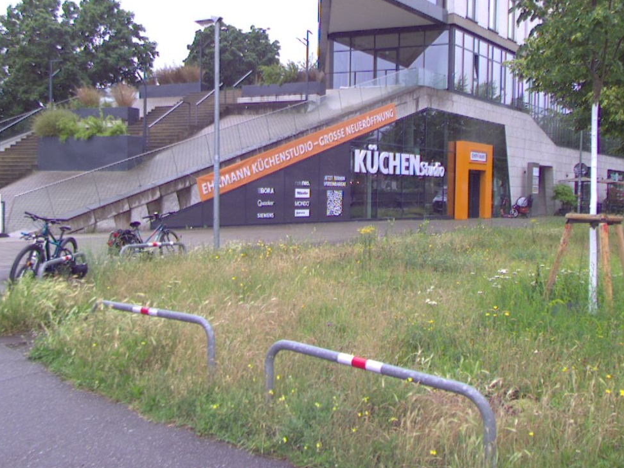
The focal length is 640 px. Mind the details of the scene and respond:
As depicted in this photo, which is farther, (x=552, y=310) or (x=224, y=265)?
(x=224, y=265)

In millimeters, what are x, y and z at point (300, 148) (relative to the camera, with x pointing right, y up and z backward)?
(-461, 3204, -24646)

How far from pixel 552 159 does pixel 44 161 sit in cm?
3565

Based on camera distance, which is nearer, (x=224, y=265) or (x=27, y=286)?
(x=27, y=286)

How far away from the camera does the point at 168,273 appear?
24.7 feet

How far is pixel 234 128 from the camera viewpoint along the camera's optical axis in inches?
1021

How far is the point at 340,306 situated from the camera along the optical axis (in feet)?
22.5

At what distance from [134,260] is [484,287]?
5.10m

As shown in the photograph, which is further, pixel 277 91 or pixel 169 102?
pixel 169 102

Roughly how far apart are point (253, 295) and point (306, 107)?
22.2 meters

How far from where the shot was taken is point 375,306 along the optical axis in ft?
22.9

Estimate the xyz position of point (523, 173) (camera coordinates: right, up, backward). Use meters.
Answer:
(13.42, 3.75, -41.82)

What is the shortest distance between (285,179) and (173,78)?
14.7 m

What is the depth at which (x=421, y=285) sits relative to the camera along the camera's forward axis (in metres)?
8.62

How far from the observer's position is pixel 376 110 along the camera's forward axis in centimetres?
2822

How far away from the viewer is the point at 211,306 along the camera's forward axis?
22.4ft

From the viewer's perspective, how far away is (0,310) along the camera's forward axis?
6184 millimetres

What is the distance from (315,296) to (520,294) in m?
2.11

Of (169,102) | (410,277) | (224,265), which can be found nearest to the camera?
(224,265)

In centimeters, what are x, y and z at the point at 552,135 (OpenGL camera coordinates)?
(1683, 670, -4608)

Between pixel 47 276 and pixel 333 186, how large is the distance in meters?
19.1

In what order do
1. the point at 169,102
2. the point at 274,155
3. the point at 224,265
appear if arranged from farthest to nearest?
the point at 169,102 > the point at 274,155 > the point at 224,265

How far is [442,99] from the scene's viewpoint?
32580 millimetres
